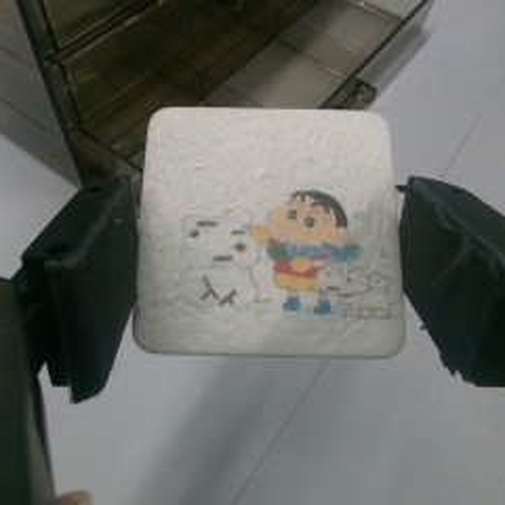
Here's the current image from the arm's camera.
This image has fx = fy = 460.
What gripper opening do I need for the card?
1) 8.7 cm
2) 3.3 cm
3) 5.4 cm
-> 3)
What distance is the card from the camera at?
1) 9.3 cm
2) 13.1 cm
3) 4.7 cm
4) 6.6 cm
-> 1)
